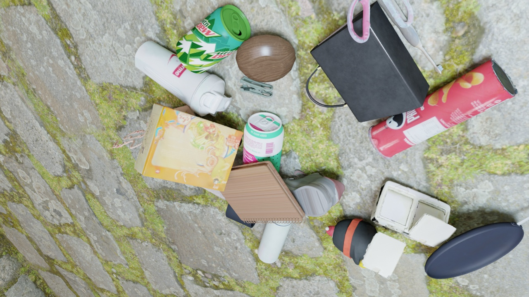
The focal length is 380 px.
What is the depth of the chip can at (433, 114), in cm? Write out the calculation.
Opposite edges: (371, 142), (507, 75)
Actual span across the line of sight ≈ 26.2 cm
Span in pixels = √((507 − 371)² + (142 − 75)²) = 152 px
Depth = focal length × actual span ÷ span in pixels = 380 × 26.2 ÷ 152 = 65.5 cm
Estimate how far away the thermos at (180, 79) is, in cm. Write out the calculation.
Opposite edges: (138, 48), (227, 108)
Actual span across the line of sight ≈ 23.9 cm
Span in pixels = √((227 − 138)² + (108 − 48)²) = 107 px
Depth = focal length × actual span ÷ span in pixels = 380 × 23.9 ÷ 107 = 84.9 cm
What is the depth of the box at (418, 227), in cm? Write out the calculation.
Opposite edges: (419, 191), (385, 277)
Actual span across the line of sight ≈ 18.0 cm
Span in pixels = √((419 − 385)² + (277 − 191)²) = 92 px
Depth = focal length × actual span ÷ span in pixels = 380 × 18.0 ÷ 92 = 74.3 cm
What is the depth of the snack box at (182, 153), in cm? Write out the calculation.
Opposite edges: (144, 137), (232, 165)
Actual span across the line of sight ≈ 20.1 cm
Span in pixels = √((232 − 144)² + (165 − 137)²) = 92 px
Depth = focal length × actual span ÷ span in pixels = 380 × 20.1 ÷ 92 = 83.0 cm
